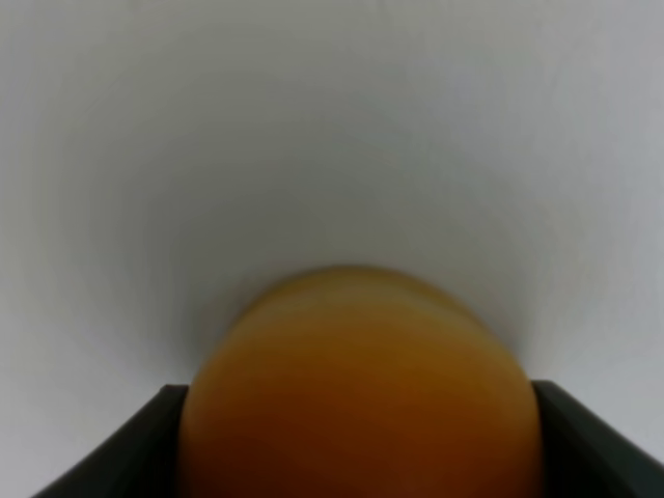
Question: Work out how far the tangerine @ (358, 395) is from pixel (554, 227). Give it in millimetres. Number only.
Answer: 56

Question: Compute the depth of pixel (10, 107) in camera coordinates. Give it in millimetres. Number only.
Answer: 114

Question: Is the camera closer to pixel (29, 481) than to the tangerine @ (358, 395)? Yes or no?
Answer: No

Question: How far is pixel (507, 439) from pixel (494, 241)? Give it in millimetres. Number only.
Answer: 41

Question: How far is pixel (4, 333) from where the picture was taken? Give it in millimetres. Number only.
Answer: 133

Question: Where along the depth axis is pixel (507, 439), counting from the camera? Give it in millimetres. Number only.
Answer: 90

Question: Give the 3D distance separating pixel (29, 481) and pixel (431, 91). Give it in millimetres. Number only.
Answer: 132

